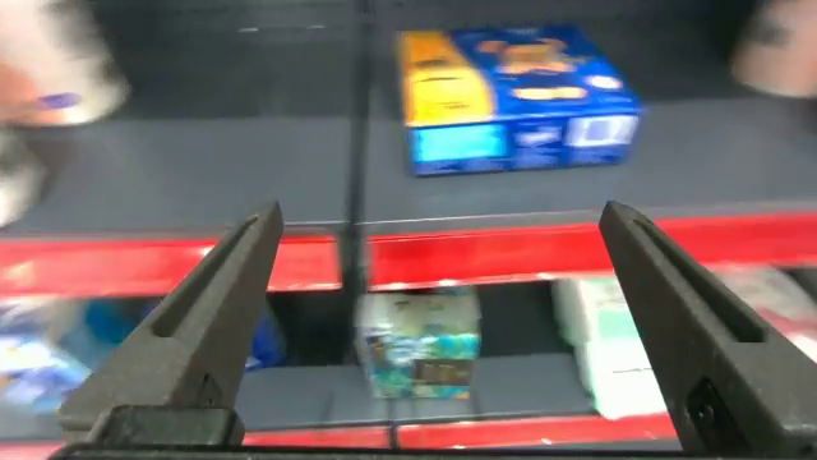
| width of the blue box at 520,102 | 16 centimetres |
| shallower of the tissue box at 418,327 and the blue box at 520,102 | The blue box |
